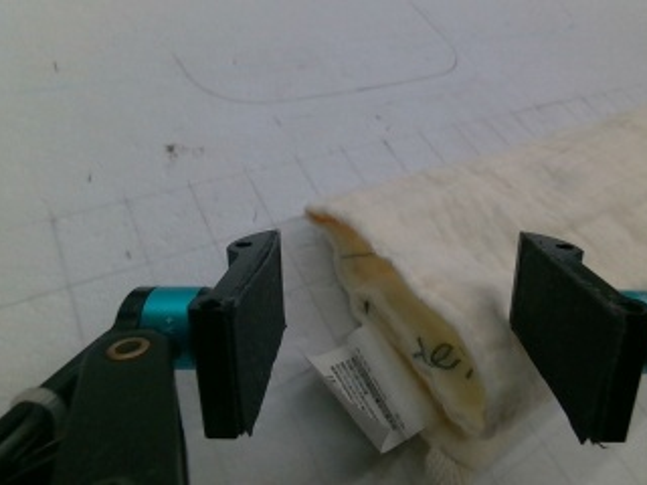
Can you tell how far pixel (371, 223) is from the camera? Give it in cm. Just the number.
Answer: 10.8
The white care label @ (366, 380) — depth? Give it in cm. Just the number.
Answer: 11.3
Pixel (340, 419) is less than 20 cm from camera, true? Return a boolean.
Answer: true
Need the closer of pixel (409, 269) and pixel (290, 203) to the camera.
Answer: pixel (409, 269)
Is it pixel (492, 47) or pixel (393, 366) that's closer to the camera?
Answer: pixel (393, 366)
